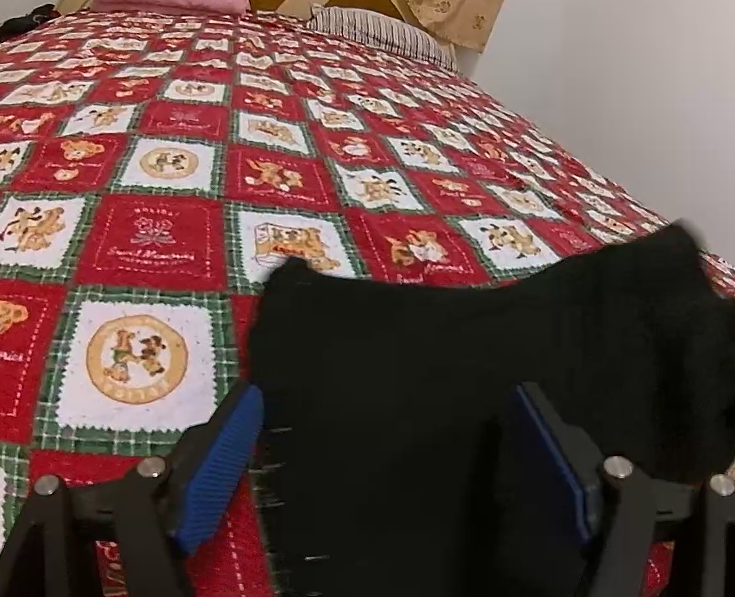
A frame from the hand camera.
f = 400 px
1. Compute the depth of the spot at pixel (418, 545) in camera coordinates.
4.8 in
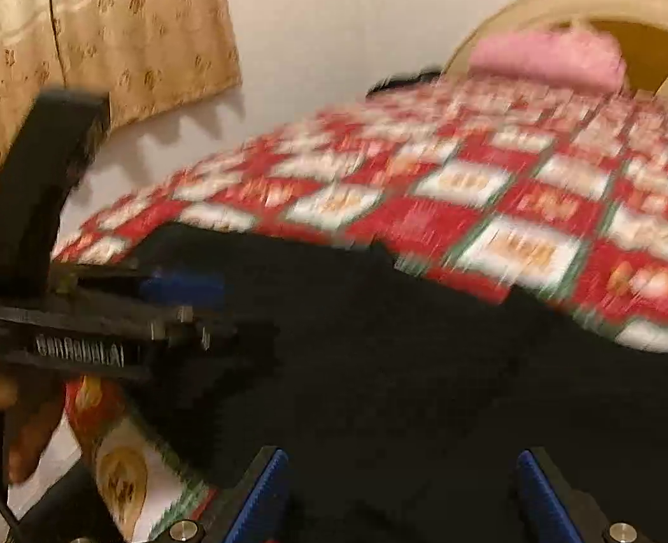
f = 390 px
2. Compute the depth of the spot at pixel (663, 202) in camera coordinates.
11.4 in
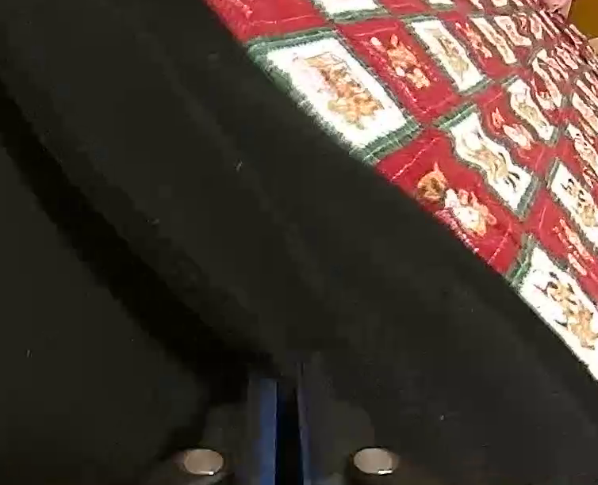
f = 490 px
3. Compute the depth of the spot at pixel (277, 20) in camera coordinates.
10.6 in
